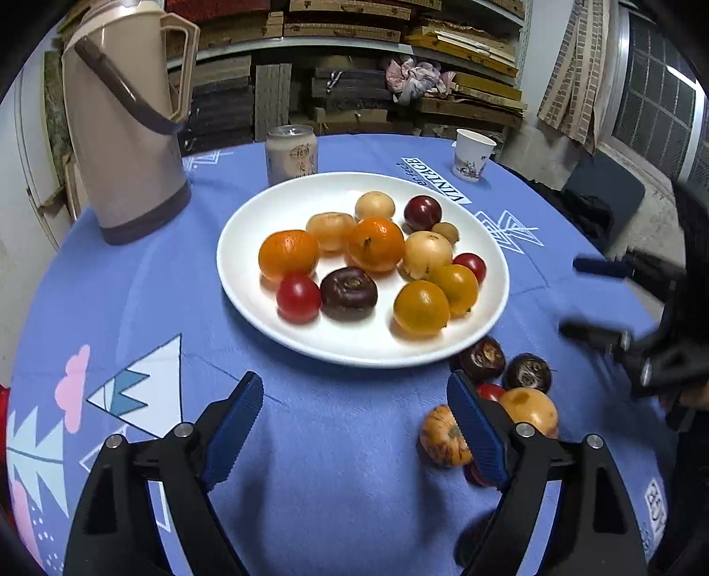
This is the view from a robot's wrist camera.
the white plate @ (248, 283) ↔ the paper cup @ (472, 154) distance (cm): 40.8
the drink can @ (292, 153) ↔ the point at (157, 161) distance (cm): 17.4
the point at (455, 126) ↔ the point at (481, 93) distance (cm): 25.7
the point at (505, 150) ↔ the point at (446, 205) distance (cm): 168.6
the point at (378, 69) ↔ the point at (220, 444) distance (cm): 150.7
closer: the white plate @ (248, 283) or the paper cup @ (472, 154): white plate
